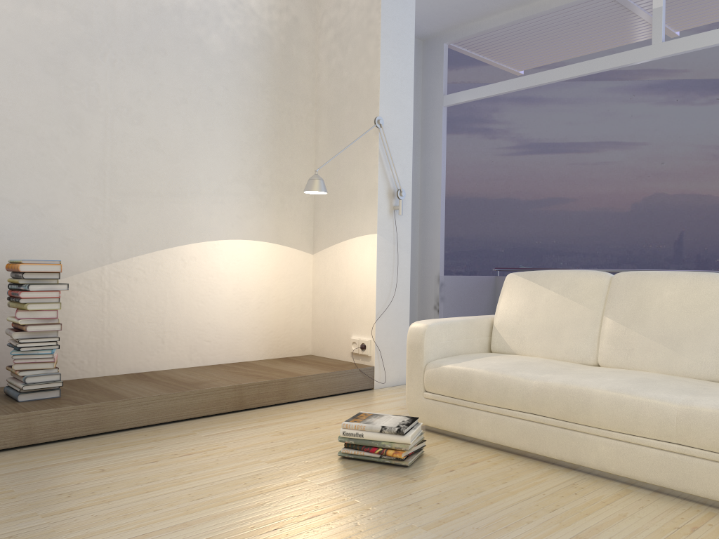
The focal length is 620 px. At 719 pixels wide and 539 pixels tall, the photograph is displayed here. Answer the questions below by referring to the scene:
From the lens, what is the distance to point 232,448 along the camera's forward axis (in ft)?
9.45

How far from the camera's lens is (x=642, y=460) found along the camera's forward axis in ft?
7.96

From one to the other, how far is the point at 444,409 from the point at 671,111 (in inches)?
355

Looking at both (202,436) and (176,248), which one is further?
(176,248)

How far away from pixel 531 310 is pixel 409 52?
2.18 m

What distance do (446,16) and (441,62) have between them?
616mm

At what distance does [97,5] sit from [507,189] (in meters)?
7.87

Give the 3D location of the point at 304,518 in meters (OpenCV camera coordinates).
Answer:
(-0.19, 0.84, 2.09)

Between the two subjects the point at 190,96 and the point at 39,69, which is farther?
the point at 190,96

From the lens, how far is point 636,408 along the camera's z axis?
2440mm

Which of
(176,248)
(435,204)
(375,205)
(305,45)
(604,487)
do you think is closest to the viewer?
(604,487)

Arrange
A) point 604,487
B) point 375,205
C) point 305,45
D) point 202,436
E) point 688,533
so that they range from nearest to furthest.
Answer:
1. point 688,533
2. point 604,487
3. point 202,436
4. point 375,205
5. point 305,45

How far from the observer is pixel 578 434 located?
2625 millimetres

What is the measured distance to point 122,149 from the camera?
3.83m

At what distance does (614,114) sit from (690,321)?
27.4 feet

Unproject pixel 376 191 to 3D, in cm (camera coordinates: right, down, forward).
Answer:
(12, -54, 434)

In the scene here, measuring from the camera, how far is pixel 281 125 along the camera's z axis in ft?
15.2

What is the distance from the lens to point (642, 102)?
10188 mm

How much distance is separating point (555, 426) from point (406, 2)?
321 centimetres

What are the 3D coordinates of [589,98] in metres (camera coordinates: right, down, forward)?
(3.80, -2.83, 10.29)

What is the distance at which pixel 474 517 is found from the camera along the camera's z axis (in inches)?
83.8

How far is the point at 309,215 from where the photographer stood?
482 centimetres

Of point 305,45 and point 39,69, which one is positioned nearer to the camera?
point 39,69
